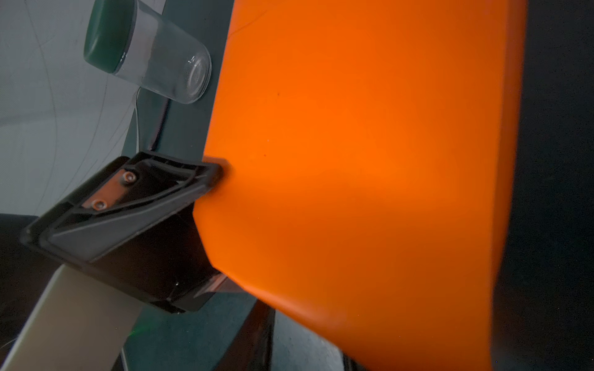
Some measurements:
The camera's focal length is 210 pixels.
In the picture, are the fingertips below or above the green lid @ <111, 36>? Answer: below
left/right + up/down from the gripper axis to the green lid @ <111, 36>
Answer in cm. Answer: left by 19.5 cm / up by 11.7 cm
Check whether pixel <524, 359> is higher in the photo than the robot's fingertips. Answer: no
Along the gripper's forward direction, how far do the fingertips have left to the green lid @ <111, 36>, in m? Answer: 0.187 m
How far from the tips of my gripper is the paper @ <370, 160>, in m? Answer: 0.068 m
